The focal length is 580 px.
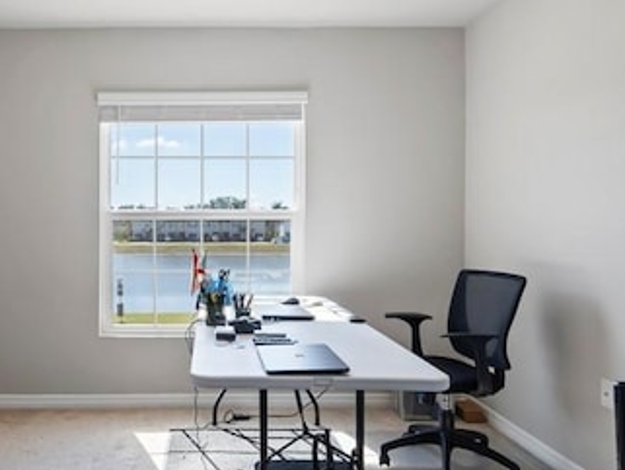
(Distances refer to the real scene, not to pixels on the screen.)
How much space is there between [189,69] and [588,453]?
298cm

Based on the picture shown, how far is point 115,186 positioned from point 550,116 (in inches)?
100

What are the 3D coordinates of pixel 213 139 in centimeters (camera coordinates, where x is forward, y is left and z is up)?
(381, 67, 64)

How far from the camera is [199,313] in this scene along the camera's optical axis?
2874 millimetres

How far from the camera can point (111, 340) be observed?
3.68m

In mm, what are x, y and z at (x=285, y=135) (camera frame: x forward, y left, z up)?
(3908, 202, 667)

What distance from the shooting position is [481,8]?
146 inches

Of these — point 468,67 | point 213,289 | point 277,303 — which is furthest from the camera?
point 468,67

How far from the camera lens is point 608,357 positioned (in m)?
2.84

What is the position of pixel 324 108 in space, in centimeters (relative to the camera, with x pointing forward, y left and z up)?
(389, -5, 84)

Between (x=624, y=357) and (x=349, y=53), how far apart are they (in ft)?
7.57

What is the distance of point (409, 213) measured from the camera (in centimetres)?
402

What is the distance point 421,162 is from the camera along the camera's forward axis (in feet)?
13.2

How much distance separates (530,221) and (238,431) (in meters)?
1.99

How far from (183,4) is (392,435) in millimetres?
2770

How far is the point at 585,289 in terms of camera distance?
9.81 ft

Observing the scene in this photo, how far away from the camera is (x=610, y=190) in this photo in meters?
2.80

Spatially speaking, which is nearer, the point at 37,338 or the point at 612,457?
the point at 612,457

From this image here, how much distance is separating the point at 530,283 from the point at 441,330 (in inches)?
33.2

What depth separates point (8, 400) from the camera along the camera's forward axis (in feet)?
11.6

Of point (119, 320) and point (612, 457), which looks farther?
point (119, 320)

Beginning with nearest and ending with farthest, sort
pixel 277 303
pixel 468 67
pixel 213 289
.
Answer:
pixel 213 289 < pixel 277 303 < pixel 468 67

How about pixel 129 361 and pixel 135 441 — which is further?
pixel 129 361
